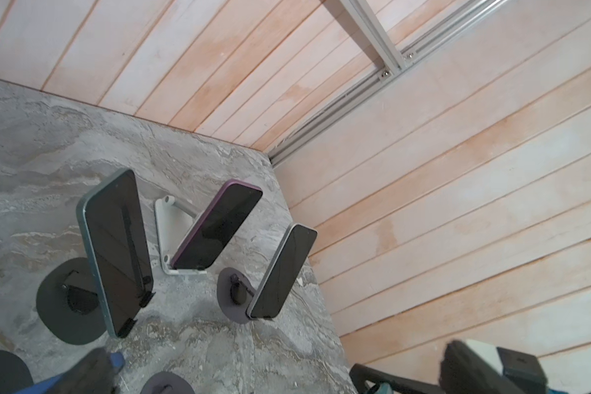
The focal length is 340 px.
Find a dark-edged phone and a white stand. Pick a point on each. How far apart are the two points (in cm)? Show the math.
Dark-edged phone: at (214, 228), depth: about 45.3 cm
White stand: at (174, 214), depth: about 51.3 cm
Offset across the image: about 7.3 cm
Depth offset = 51.3 - 45.3 = 6.0 cm
Distance = sqrt(offset across the image^2 + depth offset^2) = sqrt(7.3^2 + 6.0^2) = 9.4 cm
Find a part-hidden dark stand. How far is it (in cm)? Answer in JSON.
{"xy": [68, 303], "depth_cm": 35.1}
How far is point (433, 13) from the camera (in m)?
0.683
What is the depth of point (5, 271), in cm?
32.5
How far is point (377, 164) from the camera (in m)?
0.789
